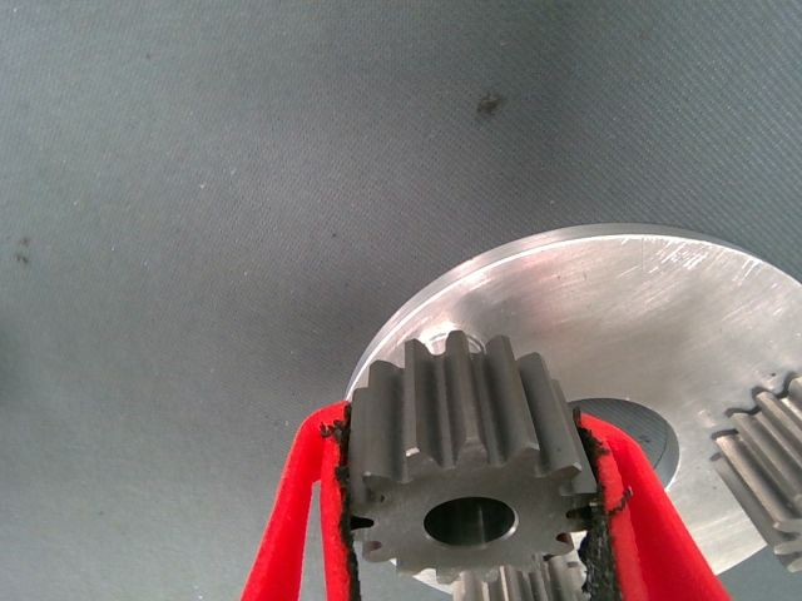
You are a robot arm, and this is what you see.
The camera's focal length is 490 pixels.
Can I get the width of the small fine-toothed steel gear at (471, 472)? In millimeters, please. 38
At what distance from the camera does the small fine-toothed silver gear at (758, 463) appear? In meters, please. 0.116
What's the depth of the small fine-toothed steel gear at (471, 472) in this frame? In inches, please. 2.9
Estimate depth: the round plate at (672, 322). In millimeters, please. 111
